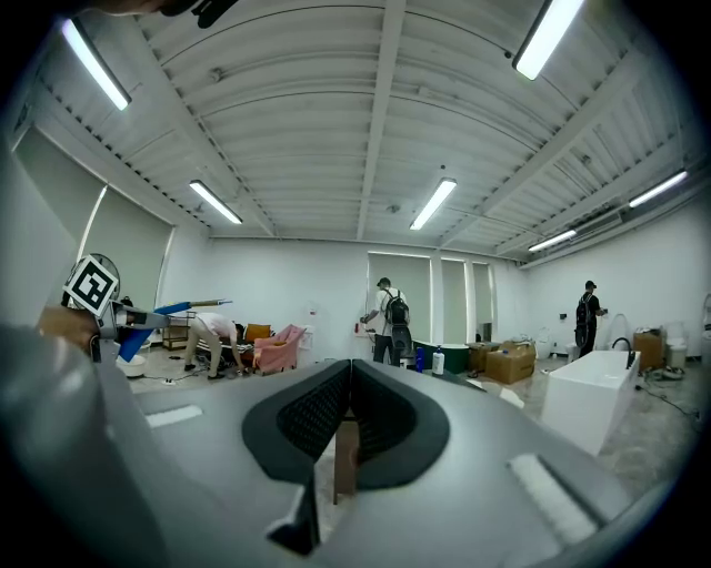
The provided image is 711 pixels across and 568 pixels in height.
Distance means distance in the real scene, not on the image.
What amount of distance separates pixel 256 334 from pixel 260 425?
3.55 meters

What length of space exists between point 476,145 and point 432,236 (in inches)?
89.28

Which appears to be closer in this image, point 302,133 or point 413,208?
point 302,133

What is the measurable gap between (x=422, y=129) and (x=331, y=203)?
5.450 ft

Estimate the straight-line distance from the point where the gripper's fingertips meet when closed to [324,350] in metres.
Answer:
3.32

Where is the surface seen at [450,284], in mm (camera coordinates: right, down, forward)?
(2292, 137, 3616)

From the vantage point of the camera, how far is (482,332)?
134.68 inches

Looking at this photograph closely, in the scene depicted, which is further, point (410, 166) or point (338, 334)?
point (338, 334)

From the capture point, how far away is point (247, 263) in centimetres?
337.9

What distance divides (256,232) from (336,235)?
1.78 m

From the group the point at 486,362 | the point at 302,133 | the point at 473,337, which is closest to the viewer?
the point at 302,133

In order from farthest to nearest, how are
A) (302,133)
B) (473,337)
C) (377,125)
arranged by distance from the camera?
(473,337) > (302,133) > (377,125)

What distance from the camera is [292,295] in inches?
129.93

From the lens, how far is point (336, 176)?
195.5 cm

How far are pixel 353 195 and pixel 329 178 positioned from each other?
1.303 feet

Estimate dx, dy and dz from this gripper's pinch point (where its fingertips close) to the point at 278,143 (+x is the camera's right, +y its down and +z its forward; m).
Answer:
(-0.781, -1.491, 1.309)

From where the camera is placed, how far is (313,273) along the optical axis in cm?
342.3

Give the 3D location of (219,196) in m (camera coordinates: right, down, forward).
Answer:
(-2.197, -1.354, 2.187)

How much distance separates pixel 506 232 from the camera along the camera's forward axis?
8.963ft

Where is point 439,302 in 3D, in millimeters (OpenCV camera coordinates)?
(1898, 517, 3424)

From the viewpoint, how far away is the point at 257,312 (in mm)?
3183

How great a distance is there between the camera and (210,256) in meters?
3.35

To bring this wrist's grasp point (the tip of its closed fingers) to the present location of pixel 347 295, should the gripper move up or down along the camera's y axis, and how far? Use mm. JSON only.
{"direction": "down", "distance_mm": 288}

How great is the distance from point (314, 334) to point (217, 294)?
8.124 ft

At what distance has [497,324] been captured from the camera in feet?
10.86

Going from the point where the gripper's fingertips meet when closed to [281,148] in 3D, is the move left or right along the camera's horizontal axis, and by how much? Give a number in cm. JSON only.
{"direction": "left", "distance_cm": 76.3}

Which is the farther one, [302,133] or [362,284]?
[362,284]
